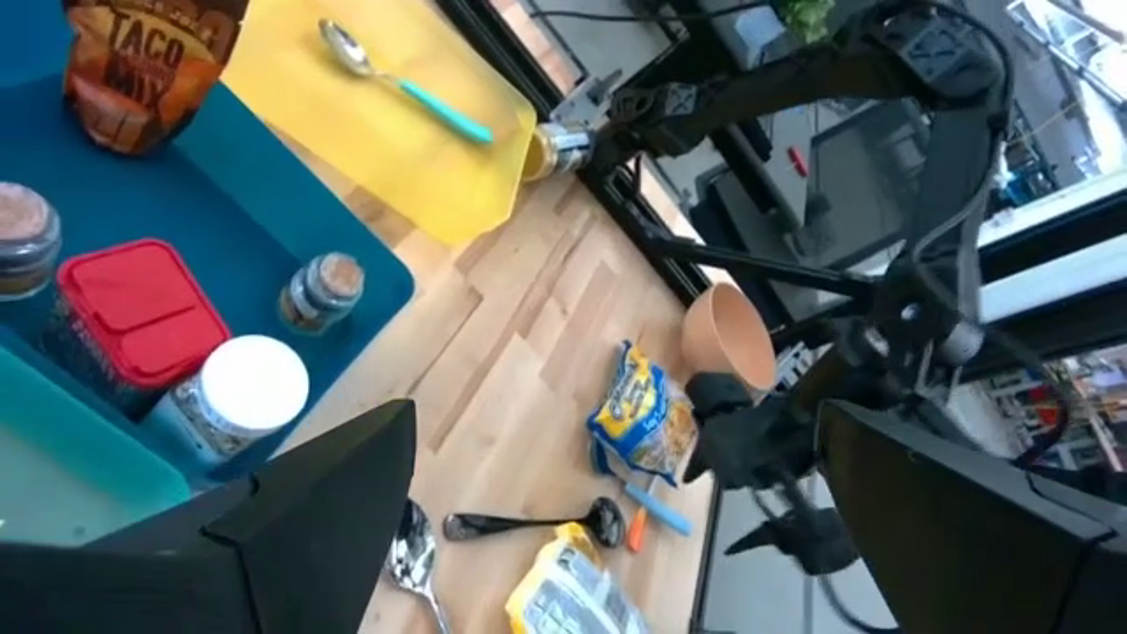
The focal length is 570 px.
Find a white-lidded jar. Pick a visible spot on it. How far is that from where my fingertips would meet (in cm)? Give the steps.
Where the fingertips would meet: pixel (621, 422), depth ≈ 11.0 cm
White-lidded jar: pixel (243, 395), depth ≈ 24.8 cm
Forward = object depth − fingertip depth = 24.8 − 11.0 = 13.8 cm
Right of the fingertips ≈ -15.2 cm
Down from the fingertips ≈ 1.3 cm
Distance = √(forward² + right² + down²) = √(13.8² + (-15.2)² + 1.3²) = 20.6 cm
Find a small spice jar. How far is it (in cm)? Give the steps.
Position in the image: (323, 291)
Edges: (291, 324), (354, 261)
Span in the image = √((354 − 291)² + (324 − 261)²) = 89 px
True span ≈ 6.0 cm
Distance = focal length × true span / span in the image = 570 × 6.0 / 89 = 38.4 cm
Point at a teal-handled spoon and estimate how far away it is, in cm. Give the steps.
Position in the image: (346, 50)
Edges: (321, 32), (481, 143)
Span in the image = √((481 − 321)² + (143 − 32)²) = 195 px
True span ≈ 17.7 cm
Distance = focal length × true span / span in the image = 570 × 17.7 / 195 = 51.7 cm
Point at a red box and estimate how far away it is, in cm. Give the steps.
Position in the image: (138, 328)
Edges: (77, 257), (177, 381)
Span in the image = √((177 − 77)² + (381 − 257)²) = 159 px
True span ≈ 6.8 cm
Distance = focal length × true span / span in the image = 570 × 6.8 / 159 = 24.4 cm
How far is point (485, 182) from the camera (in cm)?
58.3
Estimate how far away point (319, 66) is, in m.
0.496
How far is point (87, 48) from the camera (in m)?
0.306
